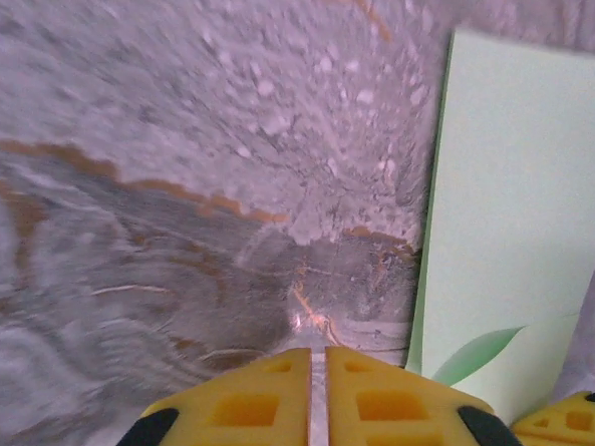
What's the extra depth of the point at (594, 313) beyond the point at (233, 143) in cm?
Approx. 9.9 cm.
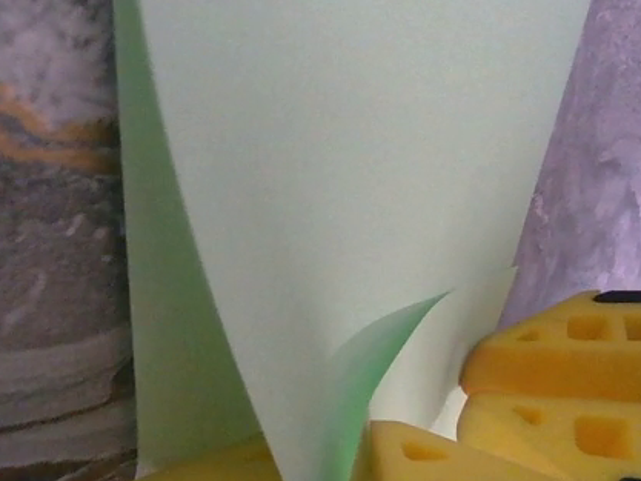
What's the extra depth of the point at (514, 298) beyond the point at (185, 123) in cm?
Approx. 9.5 cm.
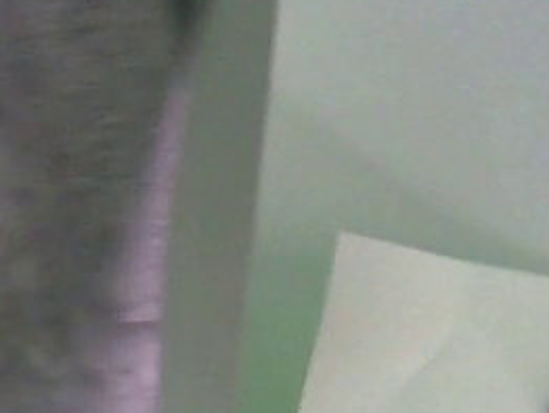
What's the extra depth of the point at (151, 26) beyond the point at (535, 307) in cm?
Approx. 8.5 cm.
